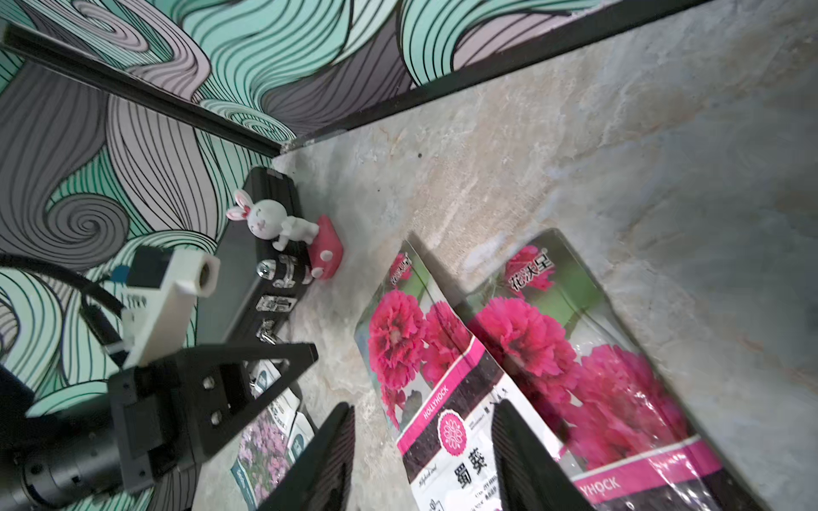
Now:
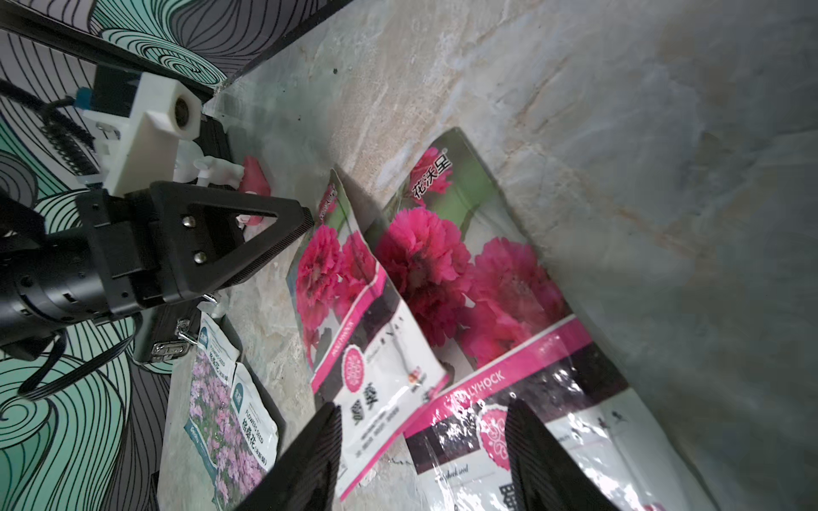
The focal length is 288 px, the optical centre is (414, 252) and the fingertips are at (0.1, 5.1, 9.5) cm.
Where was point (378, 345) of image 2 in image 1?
[482, 413]
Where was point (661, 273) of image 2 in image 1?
[796, 409]
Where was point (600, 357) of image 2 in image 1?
[734, 485]
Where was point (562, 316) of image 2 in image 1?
[687, 435]
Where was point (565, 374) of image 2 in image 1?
[694, 496]
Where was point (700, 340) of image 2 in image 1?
out of view
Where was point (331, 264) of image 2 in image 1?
[414, 330]
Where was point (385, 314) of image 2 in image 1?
[484, 385]
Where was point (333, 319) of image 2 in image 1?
[422, 383]
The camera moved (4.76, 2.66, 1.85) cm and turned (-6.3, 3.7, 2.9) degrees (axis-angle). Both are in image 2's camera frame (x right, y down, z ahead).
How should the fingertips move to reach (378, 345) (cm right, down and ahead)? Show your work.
Same point in image 1: (482, 413)
Lens distortion: small
With the camera's turn undone = (482, 413) rotated by (6.3, -3.7, -2.9) degrees = (466, 369)
Parallax in x = 466 - 378 = 88 px
Pixels from centre = 466 - 414 = 52 px
Depth = (focal length * move right - pixels from centre * move ahead) / parallax = (288 * 4.76 - 52 * 1.85) / 88 = (1370.88 - 96.2) / 88 = 1274.68 / 88 = 14.5 cm
Right of the camera: about -1.8 cm
Down from the camera: about 4.3 cm
Offset = (right, down, depth) - fingertips = (-1.8, 4.3, 14.5) - (0.1, 5.1, 9.5) = (-1.9, -0.8, 5.0) cm
Between the fingers? no
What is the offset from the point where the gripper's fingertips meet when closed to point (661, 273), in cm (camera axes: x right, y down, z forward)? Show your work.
Same point in image 1: (796, 409)
Lens distortion: small
With the camera's turn undone = (796, 409) rotated by (6.3, -3.7, -2.9) degrees = (739, 344)
Parallax in x = 739 - 661 = 78 px
Pixels from centre = 739 - 414 = 325 px
Depth = (focal length * move right - pixels from centre * move ahead) / parallax = (288 * 4.76 - 325 * 1.85) / 78 = (1370.88 - 601.25) / 78 = 769.63 / 78 = 9.9 cm
Right of the camera = (x - centre x) * depth / focal length = (661 - 414) * 9.9 / 288 = 8.5 cm
Down from the camera = (y - centre y) * depth / focal length = (273 - 252) * 9.9 / 288 = 0.7 cm
Offset = (right, down, depth) - fingertips = (8.5, 0.7, 9.9) - (0.1, 5.1, 9.5) = (8.4, -4.4, 0.4) cm
Between the fingers? no
